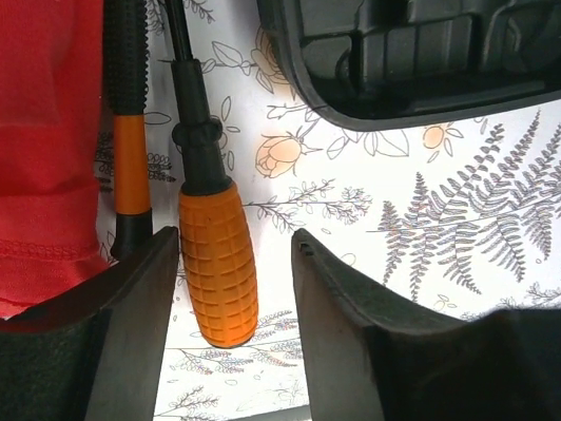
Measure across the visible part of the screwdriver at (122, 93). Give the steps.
Real span ≈ 1.2 cm
Opposite edges: (106, 94), (146, 93)
Span in pixels = sqrt((146 - 106)^2 + (94 - 93)^2) = 40 px
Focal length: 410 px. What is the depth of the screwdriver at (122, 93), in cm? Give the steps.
Distance from the camera = focal length * real span / span in pixels = 410 * 1.2 / 40 = 12.3 cm
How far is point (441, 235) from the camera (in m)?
0.201
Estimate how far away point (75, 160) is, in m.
0.118
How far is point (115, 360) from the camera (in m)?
0.077
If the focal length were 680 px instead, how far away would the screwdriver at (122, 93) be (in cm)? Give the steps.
Distance from the camera = focal length * real span / span in pixels = 680 * 1.2 / 40 = 20.4 cm
